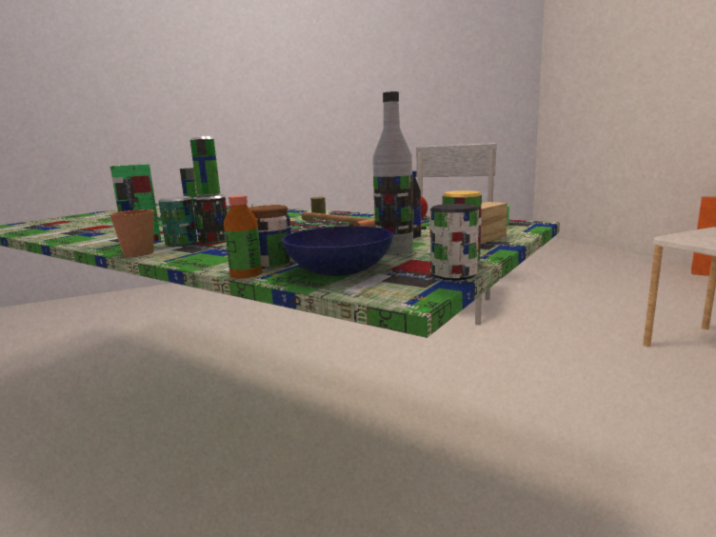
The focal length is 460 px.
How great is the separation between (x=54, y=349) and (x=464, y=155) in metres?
2.24

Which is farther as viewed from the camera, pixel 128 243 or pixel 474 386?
pixel 474 386

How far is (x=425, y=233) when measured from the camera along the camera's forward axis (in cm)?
108.4

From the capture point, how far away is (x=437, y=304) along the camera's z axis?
60.6cm

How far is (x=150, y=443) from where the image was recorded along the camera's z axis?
142.0 centimetres

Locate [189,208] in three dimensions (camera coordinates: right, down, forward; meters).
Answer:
(-0.392, -0.142, 1.062)

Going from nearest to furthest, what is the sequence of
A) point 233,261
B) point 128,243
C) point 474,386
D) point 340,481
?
point 233,261 < point 128,243 < point 340,481 < point 474,386

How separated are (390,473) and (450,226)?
838 millimetres

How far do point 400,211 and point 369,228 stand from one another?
6.8 centimetres

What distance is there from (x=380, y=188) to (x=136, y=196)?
631 mm

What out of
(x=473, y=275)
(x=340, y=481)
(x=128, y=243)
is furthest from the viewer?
(x=340, y=481)

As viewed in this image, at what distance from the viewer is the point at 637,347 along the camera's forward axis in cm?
192.2

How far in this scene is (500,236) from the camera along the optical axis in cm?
100.1

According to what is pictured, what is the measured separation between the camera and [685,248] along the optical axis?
5.620ft

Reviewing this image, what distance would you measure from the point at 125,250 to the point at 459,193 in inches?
27.70

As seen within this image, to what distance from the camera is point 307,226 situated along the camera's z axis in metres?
1.07

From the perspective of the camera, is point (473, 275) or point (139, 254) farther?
point (139, 254)

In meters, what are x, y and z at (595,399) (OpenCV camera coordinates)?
(0.803, 0.441, 1.555)

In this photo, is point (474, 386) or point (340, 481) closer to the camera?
point (340, 481)

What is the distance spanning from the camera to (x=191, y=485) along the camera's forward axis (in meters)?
1.23

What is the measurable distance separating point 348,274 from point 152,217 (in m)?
0.50

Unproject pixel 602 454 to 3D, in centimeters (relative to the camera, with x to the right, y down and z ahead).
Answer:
(68.1, 51.8, 128.5)

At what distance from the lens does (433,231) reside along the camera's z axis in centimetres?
70.7
